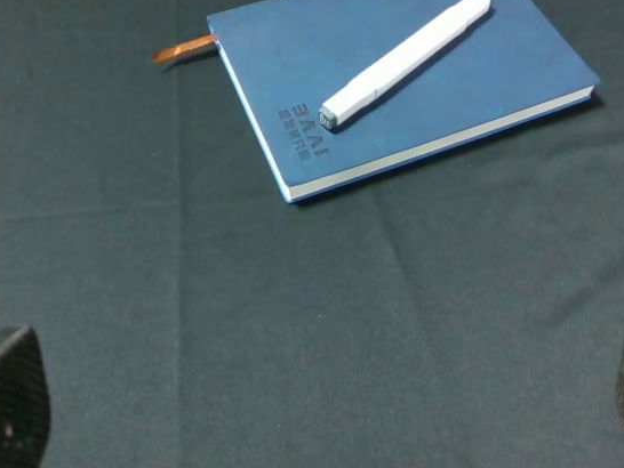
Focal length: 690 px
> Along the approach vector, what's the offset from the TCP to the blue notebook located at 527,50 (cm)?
34.0
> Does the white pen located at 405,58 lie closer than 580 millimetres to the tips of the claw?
yes
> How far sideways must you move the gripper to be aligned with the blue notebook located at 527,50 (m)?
right by 0.140
